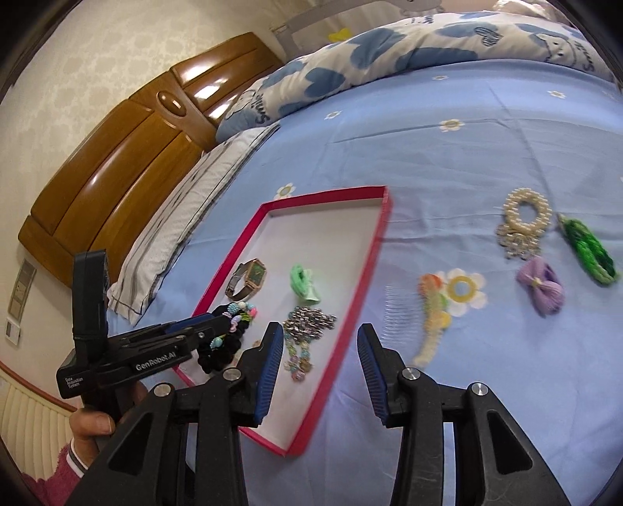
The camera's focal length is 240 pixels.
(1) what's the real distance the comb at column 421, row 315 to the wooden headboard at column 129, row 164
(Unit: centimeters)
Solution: 107.7 cm.
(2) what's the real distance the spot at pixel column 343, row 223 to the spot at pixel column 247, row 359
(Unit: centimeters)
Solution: 23.2 cm.
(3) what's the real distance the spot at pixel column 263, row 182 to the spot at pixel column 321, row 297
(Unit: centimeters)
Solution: 35.3 cm.
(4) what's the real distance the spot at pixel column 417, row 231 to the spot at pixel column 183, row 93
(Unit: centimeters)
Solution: 123.0 cm.
